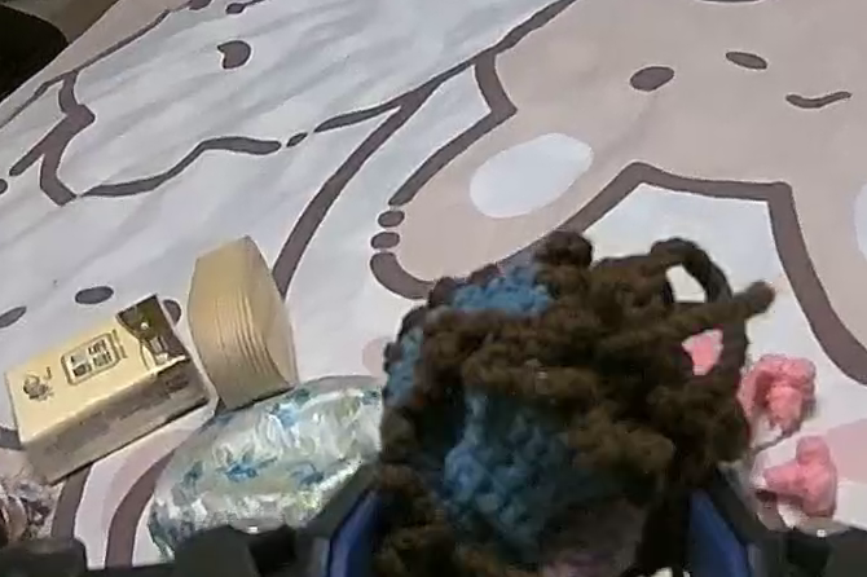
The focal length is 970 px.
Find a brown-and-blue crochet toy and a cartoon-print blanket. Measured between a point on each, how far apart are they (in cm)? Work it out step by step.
Brown-and-blue crochet toy: at (551, 427), depth ≈ 11.8 cm
Cartoon-print blanket: at (846, 118), depth ≈ 43.4 cm
Gap in the image plane ≈ 16.1 cm
Depth gap = 43.4 - 11.8 = 31.6 cm
Straight-line distance = √(gap in the image plane² + depth gap²) = √(16.1² + 31.6²) = 35.5 cm
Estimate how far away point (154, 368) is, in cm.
33.5
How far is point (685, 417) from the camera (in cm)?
12.2
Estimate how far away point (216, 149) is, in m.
0.501
